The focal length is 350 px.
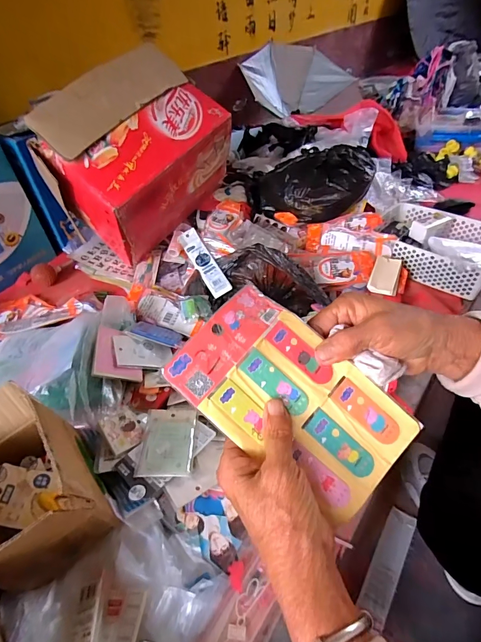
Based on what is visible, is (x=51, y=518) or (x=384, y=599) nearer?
(x=51, y=518)

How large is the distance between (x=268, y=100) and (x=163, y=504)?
1695 mm

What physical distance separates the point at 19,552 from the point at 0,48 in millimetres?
1391

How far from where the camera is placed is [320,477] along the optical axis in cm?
26.7

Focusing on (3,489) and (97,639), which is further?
(3,489)

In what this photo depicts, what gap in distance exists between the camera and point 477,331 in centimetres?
28.6

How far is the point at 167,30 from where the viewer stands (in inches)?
47.70

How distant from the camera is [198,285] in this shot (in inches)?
31.98

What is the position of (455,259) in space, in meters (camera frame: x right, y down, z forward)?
(0.454, -0.130, 0.753)

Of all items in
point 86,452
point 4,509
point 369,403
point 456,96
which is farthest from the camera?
point 456,96

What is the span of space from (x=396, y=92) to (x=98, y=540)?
6.082 feet

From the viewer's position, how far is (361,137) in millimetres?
1183

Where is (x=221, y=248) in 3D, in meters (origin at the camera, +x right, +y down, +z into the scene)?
(-0.047, -0.174, 0.841)

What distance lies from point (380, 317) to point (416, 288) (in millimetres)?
667

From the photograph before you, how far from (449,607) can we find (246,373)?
595 millimetres

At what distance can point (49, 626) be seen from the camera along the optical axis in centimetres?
43.2

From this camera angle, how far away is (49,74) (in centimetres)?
118.9

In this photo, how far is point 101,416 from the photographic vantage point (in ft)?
1.889

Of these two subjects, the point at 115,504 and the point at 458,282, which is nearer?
the point at 115,504

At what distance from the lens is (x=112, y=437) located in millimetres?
553

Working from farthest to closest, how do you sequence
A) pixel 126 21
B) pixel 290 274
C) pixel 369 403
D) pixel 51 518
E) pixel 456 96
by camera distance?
pixel 456 96 → pixel 126 21 → pixel 290 274 → pixel 51 518 → pixel 369 403

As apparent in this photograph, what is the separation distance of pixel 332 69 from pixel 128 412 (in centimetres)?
192.4

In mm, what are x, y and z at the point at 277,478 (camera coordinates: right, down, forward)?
(24, 101, 227)
